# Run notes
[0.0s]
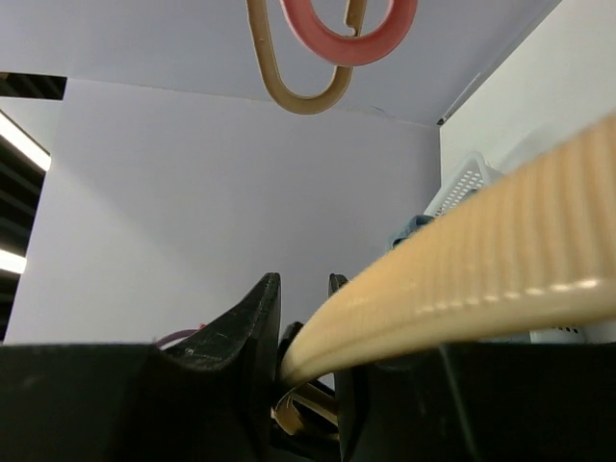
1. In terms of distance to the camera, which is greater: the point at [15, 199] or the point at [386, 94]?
point at [15, 199]
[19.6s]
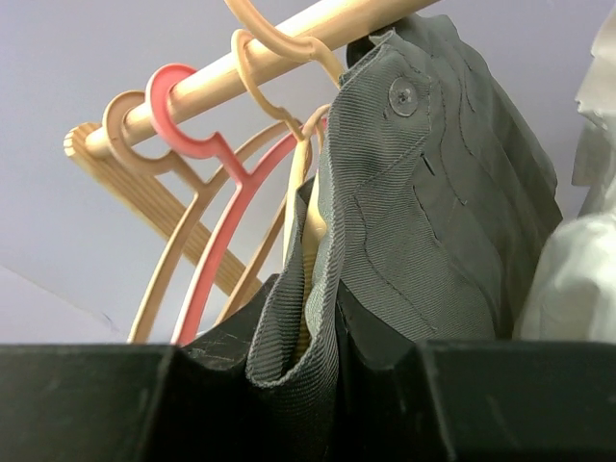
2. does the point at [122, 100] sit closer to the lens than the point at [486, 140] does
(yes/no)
No.
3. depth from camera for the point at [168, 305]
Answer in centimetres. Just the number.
94.0
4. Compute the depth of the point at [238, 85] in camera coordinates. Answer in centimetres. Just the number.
26.4
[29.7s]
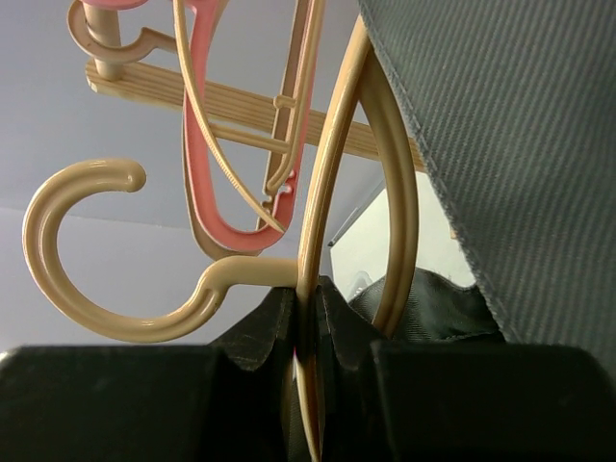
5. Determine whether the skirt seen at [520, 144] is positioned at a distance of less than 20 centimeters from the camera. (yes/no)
Yes.
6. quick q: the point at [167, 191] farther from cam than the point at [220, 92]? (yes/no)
Yes.
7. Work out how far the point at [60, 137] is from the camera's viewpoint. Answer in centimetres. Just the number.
75.2
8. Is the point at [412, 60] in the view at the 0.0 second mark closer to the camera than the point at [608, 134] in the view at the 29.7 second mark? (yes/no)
No.
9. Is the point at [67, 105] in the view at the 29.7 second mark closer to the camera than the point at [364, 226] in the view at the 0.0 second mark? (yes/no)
Yes.
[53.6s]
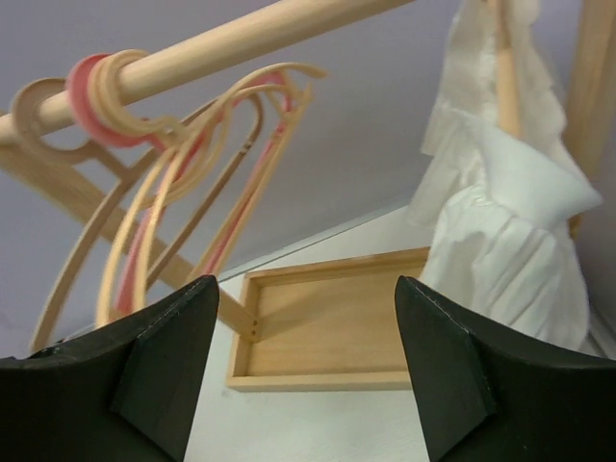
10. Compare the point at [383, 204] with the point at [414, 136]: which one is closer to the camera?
point at [414, 136]
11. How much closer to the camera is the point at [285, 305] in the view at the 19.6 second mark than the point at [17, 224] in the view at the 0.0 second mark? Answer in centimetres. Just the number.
232.8
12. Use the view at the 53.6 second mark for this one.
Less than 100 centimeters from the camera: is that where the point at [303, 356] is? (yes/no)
Yes.
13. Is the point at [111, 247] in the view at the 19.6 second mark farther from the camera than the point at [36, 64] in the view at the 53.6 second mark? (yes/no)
Yes.
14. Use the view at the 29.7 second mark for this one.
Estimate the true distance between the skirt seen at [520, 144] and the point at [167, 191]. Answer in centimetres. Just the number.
92.1
